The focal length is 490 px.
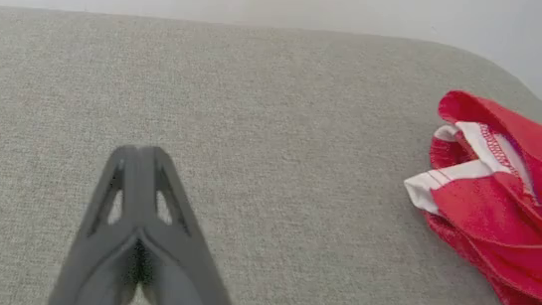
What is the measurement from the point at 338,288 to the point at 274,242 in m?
0.03

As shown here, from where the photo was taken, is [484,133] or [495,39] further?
[495,39]

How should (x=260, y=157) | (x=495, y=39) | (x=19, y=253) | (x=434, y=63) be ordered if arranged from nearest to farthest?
1. (x=19, y=253)
2. (x=260, y=157)
3. (x=434, y=63)
4. (x=495, y=39)

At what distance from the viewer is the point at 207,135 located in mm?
292

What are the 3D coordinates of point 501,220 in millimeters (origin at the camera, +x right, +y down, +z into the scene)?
(99, 29, 250)

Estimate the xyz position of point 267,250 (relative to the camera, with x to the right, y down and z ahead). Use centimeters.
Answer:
(-0.3, 4.5, 24.1)

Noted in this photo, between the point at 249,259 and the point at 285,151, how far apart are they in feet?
0.28

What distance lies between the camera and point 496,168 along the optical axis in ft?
0.90

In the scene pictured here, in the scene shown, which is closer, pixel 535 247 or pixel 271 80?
pixel 535 247

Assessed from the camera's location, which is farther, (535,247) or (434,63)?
(434,63)

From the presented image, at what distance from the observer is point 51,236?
211mm

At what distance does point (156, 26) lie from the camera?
0.40 metres

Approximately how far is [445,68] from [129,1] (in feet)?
1.06

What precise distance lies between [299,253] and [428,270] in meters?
0.06

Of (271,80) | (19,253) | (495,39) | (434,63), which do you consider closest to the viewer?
(19,253)

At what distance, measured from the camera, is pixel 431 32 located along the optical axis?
62.6 centimetres

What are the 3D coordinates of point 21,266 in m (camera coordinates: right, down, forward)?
(-0.105, 0.050, 0.197)

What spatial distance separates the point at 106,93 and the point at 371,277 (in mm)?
180

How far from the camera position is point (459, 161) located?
316mm

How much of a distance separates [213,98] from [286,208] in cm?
9.7

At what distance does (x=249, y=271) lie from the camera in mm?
230

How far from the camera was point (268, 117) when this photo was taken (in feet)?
1.06

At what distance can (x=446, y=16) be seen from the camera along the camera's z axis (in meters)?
0.61
